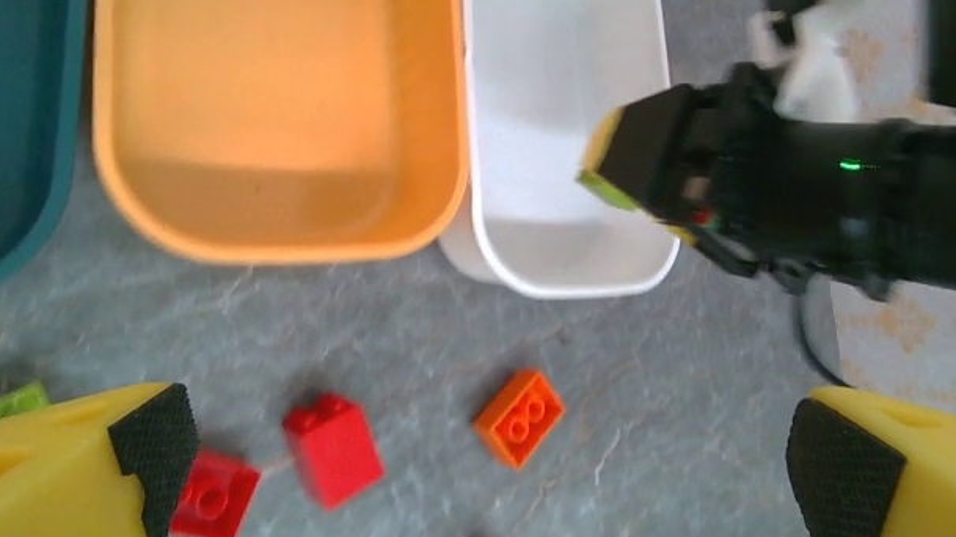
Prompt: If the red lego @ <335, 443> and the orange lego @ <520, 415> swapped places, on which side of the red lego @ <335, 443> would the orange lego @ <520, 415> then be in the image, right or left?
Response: left

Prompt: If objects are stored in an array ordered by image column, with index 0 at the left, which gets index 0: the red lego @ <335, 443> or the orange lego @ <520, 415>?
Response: the red lego

